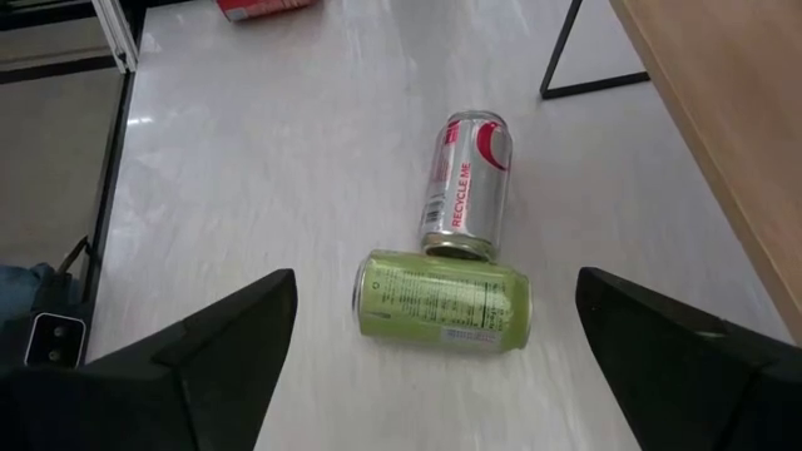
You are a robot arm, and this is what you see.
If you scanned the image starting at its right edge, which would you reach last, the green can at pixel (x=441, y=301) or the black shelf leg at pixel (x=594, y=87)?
the green can
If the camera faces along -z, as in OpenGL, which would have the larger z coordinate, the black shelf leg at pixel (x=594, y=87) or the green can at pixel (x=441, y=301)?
the green can
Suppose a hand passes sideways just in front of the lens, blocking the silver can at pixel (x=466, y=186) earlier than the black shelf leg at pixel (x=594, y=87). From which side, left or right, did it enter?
left
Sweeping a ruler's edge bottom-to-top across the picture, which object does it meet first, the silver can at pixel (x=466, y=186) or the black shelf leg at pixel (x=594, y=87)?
the silver can
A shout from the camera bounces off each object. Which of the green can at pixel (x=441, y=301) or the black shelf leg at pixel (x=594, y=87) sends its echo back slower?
the black shelf leg
